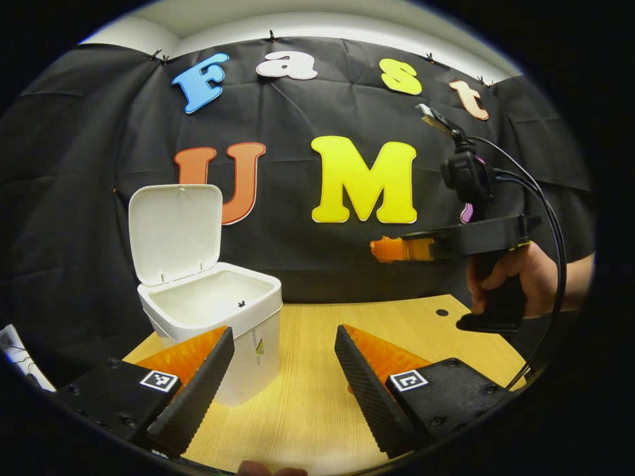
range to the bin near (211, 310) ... 15.3 inches
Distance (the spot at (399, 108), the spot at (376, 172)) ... 13.3 inches
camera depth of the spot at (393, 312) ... 26.8 inches
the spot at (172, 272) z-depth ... 12.1 inches
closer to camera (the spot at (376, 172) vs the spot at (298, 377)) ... the spot at (298, 377)
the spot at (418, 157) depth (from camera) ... 24.5 inches
